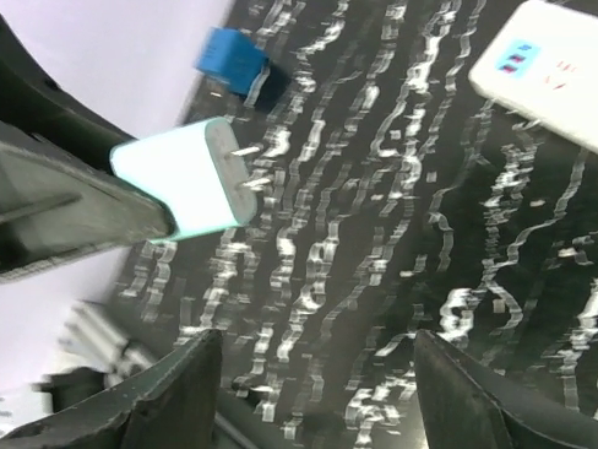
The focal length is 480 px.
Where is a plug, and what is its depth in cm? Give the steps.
Position in the image: (189, 178)
Edges: (168, 131), (200, 234)
Apparent span = √((200 - 168)² + (234 - 131)²) = 108 px
Actual span ≈ 4.0 cm
Depth = focal length · actual span / apparent span = 480 · 4.0 / 108 = 17.8 cm
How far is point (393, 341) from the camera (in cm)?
43.8
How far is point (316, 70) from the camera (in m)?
0.584
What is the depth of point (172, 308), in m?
0.643
